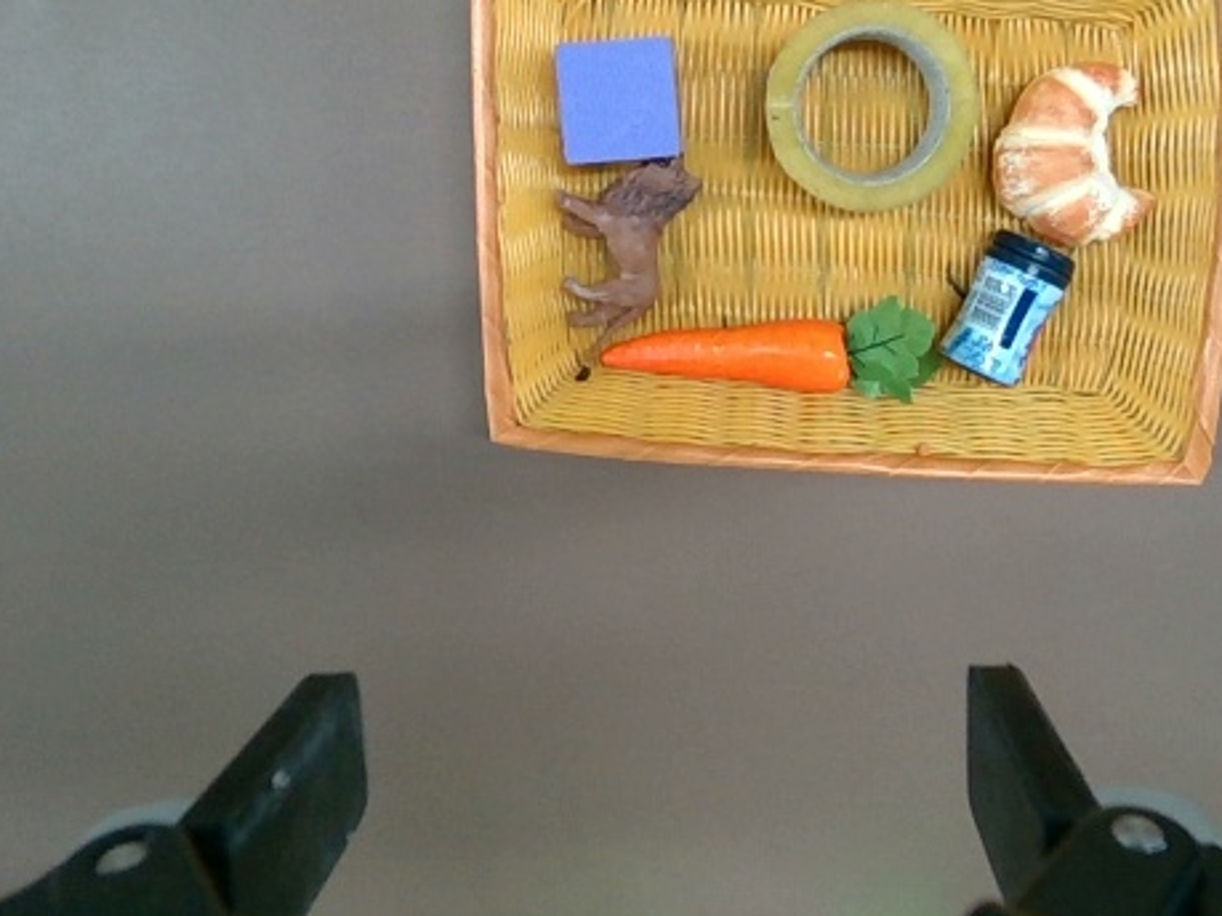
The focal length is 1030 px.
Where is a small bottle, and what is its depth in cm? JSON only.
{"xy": [1023, 280], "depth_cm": 55.7}
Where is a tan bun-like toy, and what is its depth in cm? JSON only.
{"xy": [1058, 185], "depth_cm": 54.6}
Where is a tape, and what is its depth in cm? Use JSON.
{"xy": [893, 25], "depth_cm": 53.3}
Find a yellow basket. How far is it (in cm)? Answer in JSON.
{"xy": [1116, 400], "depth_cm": 60.1}
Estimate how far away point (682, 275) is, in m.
0.607
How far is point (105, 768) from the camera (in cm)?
67.2
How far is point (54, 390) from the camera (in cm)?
63.3
